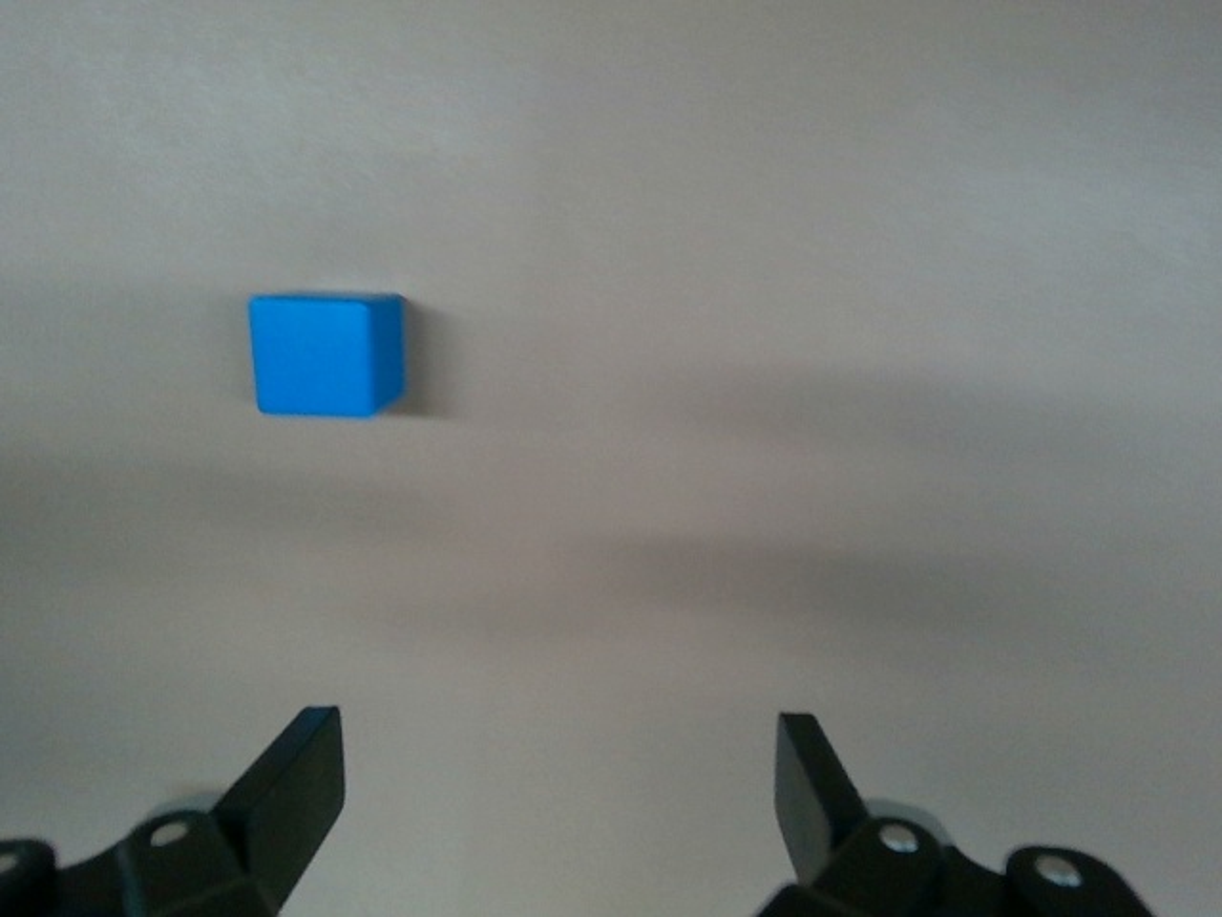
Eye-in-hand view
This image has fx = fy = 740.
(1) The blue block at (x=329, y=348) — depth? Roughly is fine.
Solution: Estimated at 30 cm.
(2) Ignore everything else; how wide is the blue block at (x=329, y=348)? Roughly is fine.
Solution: Best guess: 6 cm.
